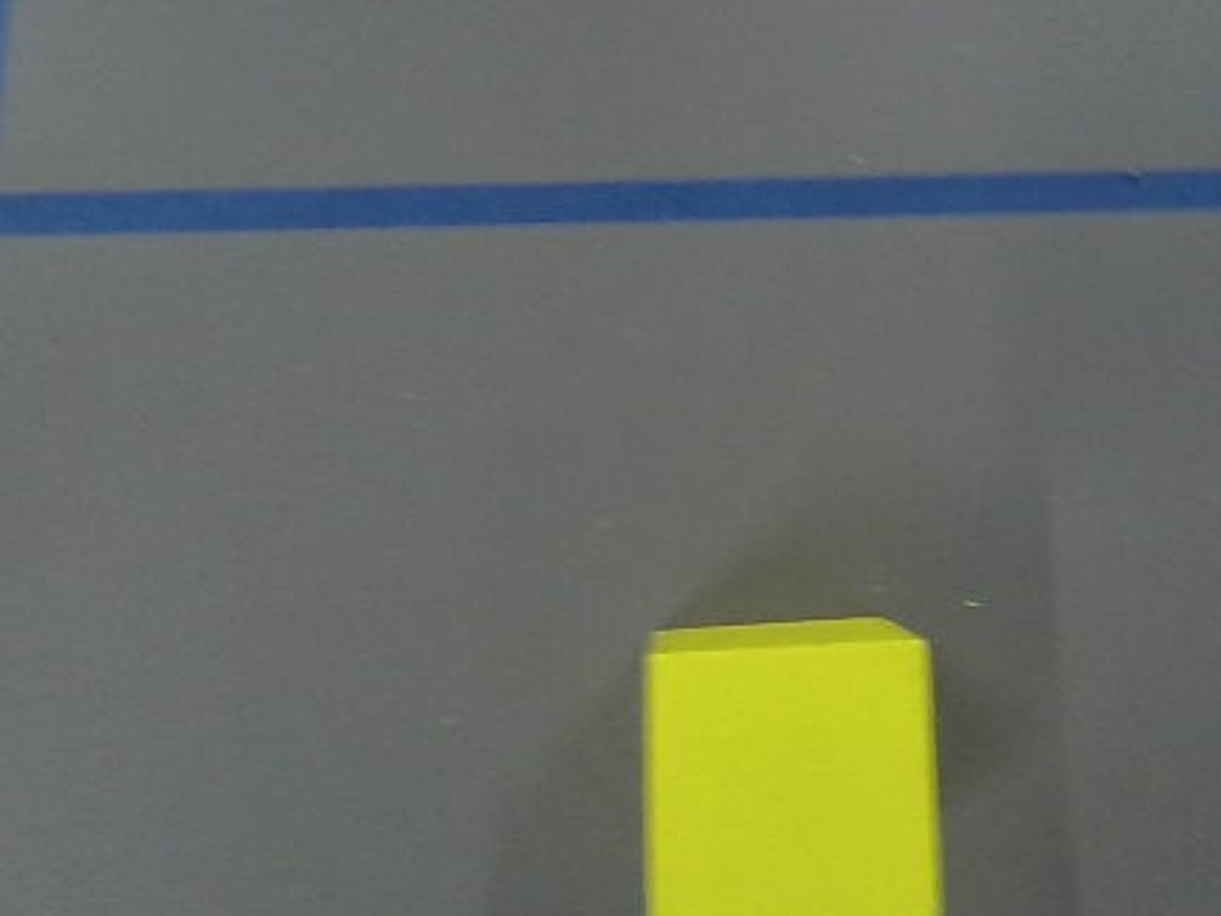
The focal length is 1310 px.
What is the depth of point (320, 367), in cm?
29.4
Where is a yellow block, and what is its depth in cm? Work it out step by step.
Position in the image: (793, 827)
Opposite edges: (647, 787), (934, 773)
Span in the image = √((934 − 647)² + (787 − 773)²) = 287 px
True span ≈ 5.1 cm
Depth = focal length × true span ÷ span in the image = 1310 × 5.1 ÷ 287 = 23.3 cm
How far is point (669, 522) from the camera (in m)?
0.29
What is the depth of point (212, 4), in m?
0.31
